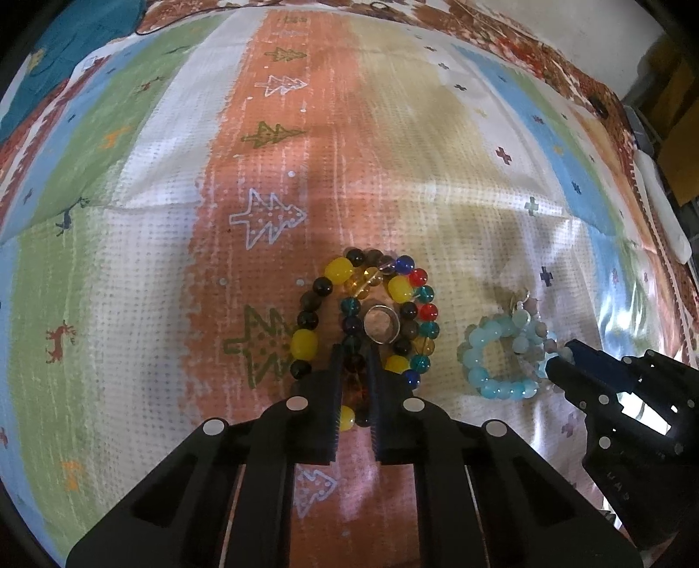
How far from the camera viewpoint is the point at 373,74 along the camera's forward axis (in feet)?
0.641

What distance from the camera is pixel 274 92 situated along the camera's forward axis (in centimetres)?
16.3

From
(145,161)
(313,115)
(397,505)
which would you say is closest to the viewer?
(397,505)

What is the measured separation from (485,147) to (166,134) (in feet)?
0.821

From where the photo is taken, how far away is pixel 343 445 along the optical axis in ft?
0.351

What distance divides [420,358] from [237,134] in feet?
0.575

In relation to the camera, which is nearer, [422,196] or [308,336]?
[308,336]

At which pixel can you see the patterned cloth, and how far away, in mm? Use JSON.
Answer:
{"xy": [175, 262], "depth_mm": 114}

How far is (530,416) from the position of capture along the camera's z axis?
0.129 metres

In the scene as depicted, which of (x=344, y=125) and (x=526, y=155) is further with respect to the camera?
(x=526, y=155)

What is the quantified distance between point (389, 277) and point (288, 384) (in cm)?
7.2

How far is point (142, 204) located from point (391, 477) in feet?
0.654

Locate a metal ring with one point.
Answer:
(381, 324)

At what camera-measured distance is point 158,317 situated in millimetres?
104

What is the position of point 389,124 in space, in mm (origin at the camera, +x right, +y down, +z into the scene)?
(27, -122, 172)

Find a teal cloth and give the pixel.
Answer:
(66,48)

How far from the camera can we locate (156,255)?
111mm

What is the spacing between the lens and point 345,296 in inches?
5.14

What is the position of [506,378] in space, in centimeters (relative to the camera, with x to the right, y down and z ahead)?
(9.0, 5.3, 13.4)

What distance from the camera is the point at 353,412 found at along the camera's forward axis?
11.2 centimetres
